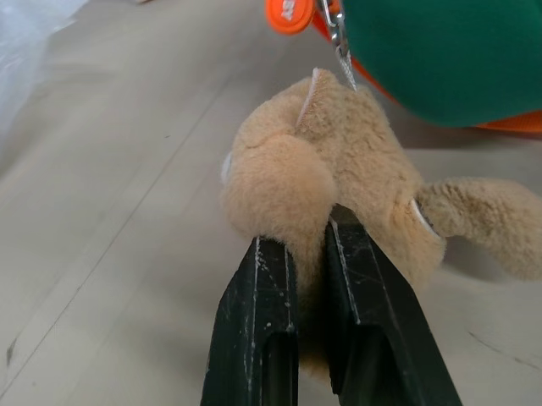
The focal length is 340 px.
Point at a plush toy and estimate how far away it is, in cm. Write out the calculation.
Location: (339, 169)
Edges: (313, 72), (423, 283)
Size in the image = √((423 - 313)² + (283 - 72)²) = 238 px
Physical size ≈ 7.6 cm
Distance from the camera = focal length · physical size / size in the image = 340 · 7.6 / 238 = 10.9 cm
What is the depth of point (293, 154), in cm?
8.5
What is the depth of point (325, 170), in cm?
8.8
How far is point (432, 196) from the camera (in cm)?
10.8
